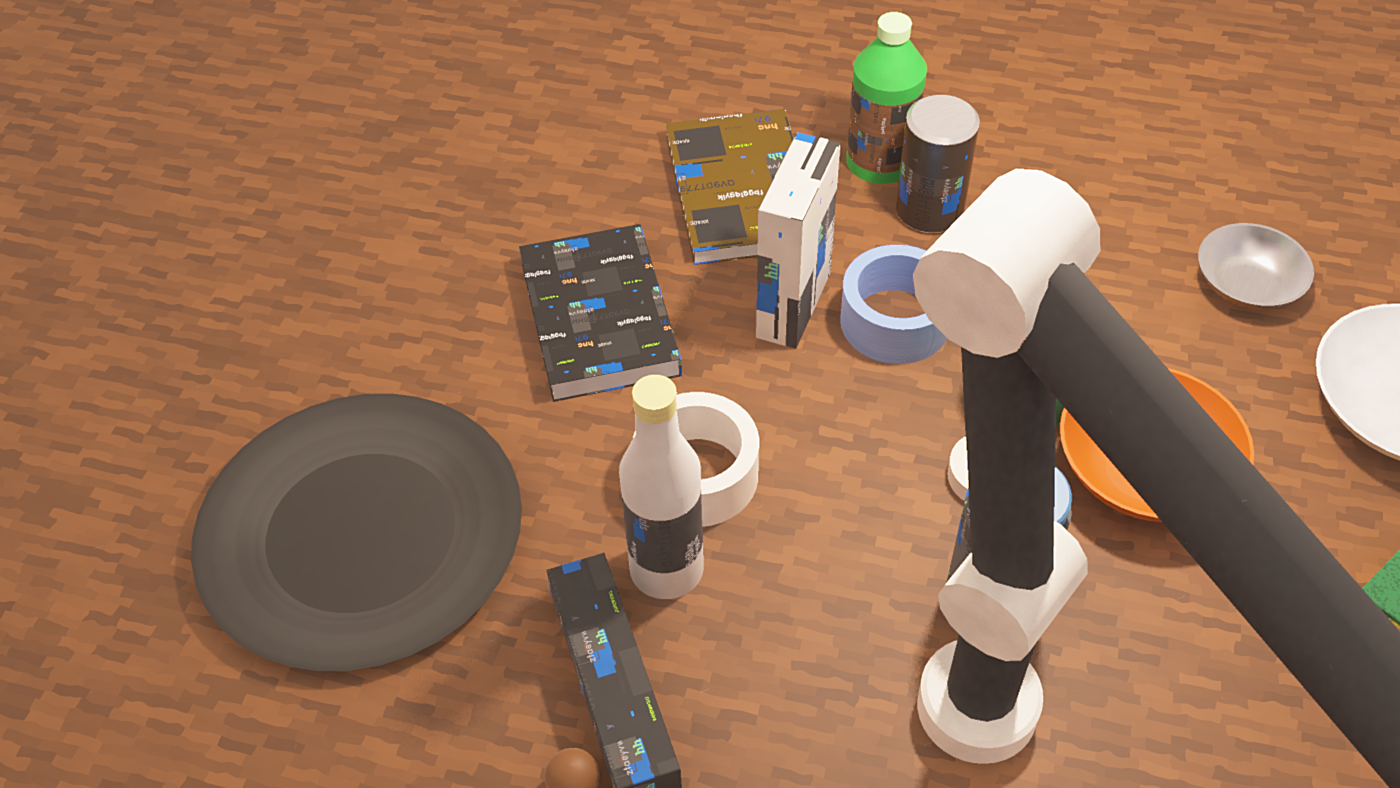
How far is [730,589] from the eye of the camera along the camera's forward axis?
1183 millimetres

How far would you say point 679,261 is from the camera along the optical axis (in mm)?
1403

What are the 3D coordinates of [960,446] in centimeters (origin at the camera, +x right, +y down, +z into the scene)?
(21.9, 4.4, 124.1)

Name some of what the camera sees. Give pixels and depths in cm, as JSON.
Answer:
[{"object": "book", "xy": [599, 312], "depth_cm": 133.2}]

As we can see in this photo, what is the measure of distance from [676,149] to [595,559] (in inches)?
19.35

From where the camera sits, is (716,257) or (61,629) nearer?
(61,629)

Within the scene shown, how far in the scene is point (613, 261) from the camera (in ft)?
4.50

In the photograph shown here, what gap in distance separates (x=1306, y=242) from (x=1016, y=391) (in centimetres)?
73.7

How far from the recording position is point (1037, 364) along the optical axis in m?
0.75

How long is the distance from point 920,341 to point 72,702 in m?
0.75

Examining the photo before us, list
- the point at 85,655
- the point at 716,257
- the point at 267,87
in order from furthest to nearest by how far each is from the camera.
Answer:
the point at 267,87 > the point at 716,257 > the point at 85,655

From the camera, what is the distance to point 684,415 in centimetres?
124.5

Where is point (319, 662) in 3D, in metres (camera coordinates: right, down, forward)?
(-0.292, 0.206, 1.133)

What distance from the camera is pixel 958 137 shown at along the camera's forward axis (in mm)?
1324

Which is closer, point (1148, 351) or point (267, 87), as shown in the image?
point (1148, 351)

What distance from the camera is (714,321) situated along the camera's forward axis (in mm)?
1356

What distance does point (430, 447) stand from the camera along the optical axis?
1.26 meters

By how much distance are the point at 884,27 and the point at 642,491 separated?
53.3 centimetres
